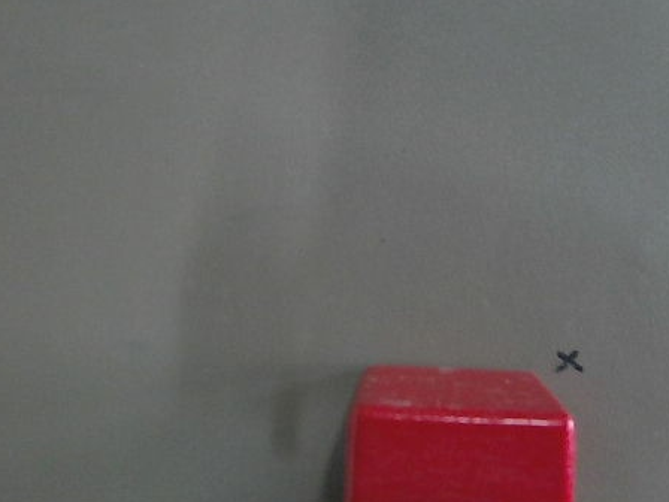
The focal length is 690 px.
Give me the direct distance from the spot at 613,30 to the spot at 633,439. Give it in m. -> about 0.120 metres
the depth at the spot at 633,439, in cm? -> about 19.7 centimetres
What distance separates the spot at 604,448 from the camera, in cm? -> about 19.8 centimetres
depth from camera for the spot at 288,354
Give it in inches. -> about 8.2 inches
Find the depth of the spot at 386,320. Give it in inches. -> about 8.0 inches
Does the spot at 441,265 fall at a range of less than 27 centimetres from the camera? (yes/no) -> yes
